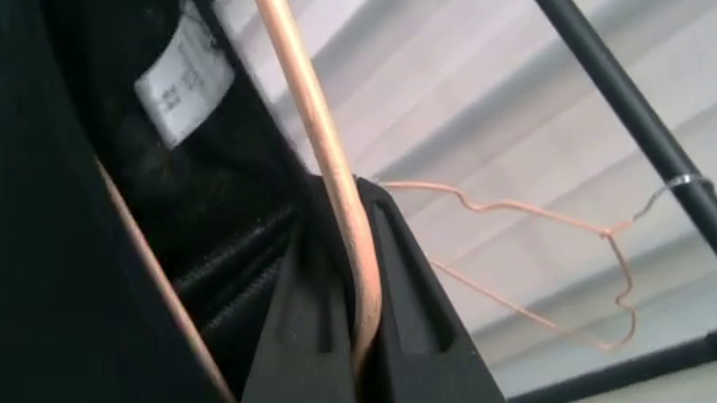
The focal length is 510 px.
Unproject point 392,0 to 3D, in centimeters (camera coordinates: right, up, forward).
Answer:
(8.2, 51.0, 131.6)

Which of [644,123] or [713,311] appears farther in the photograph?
[713,311]

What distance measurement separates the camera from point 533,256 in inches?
46.03

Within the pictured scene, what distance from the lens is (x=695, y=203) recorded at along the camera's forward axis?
0.465 m

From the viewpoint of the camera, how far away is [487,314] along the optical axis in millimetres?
1235

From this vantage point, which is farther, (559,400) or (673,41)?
(673,41)

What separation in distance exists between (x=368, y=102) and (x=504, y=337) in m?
0.693

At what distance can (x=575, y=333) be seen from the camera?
1.099 metres

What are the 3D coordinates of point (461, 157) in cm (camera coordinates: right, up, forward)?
(24.2, 10.5, 126.1)

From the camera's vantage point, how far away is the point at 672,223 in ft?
3.232

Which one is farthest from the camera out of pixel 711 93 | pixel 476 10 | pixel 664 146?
pixel 476 10

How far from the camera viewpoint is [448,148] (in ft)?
4.180

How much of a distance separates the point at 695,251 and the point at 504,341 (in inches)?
16.54

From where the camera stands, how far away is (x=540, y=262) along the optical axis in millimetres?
1158

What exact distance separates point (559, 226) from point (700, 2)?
0.468m

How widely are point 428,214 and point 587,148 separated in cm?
42.1

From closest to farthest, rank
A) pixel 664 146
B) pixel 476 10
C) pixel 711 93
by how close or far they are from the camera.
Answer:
pixel 664 146 → pixel 711 93 → pixel 476 10

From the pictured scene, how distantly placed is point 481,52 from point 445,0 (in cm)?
16.3

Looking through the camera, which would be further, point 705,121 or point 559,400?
point 705,121

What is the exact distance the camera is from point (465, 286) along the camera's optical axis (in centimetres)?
128.4

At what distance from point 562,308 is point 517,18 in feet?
2.056

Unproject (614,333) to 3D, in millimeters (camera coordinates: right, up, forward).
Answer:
(500, -260, 1054)

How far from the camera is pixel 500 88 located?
1174 millimetres
